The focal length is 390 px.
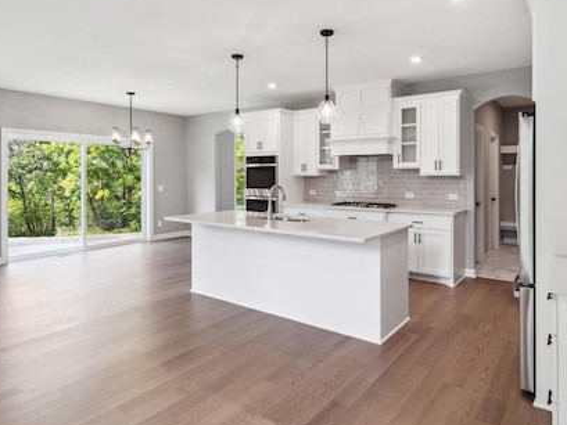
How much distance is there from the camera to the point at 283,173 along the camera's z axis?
20.6 feet

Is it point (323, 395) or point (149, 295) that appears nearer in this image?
point (323, 395)

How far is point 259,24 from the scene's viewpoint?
333 cm

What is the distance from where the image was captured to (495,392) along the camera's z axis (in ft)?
7.86

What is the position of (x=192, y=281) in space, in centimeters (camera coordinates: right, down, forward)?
(-108, 82, 483)

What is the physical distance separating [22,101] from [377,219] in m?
5.88

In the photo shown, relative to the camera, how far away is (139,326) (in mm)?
3638

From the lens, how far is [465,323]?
348cm

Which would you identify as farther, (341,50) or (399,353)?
(341,50)

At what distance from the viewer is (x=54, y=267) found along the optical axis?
599 cm

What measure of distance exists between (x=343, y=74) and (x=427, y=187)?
78.2 inches

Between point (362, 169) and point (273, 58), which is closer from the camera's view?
point (273, 58)

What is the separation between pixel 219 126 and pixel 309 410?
6.72 metres

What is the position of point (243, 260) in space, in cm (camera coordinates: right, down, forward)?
(-40, 49, 412)

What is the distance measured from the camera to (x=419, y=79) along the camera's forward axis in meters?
5.18

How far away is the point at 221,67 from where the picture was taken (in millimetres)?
4746

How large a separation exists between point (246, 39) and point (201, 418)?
3188 mm

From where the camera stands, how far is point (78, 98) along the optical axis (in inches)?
274

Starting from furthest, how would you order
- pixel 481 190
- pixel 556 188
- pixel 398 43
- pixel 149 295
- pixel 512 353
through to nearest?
pixel 481 190 > pixel 149 295 > pixel 398 43 > pixel 512 353 > pixel 556 188

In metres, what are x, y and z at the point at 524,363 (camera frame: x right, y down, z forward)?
(1.50, 0.93, 2.35)

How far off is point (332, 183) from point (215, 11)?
3708mm

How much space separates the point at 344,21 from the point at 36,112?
223 inches

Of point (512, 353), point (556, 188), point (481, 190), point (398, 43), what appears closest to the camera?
point (556, 188)
